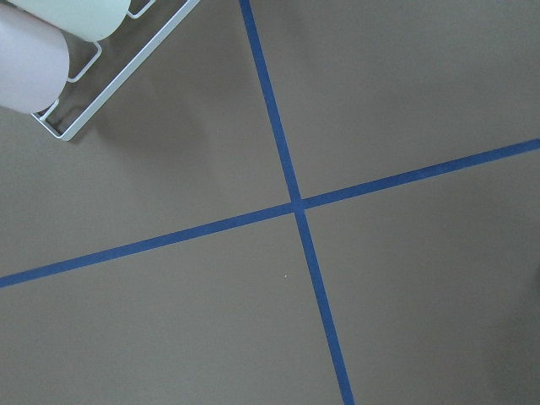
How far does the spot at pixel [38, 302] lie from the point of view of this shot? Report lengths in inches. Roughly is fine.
Approximately 15 inches
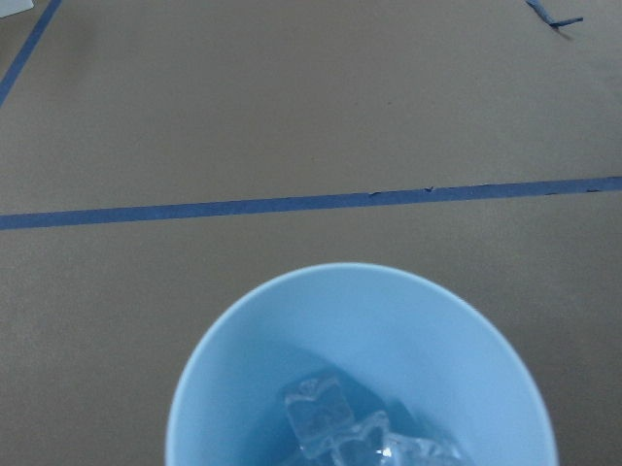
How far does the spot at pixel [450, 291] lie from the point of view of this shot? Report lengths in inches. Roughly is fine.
Approximately 8 inches
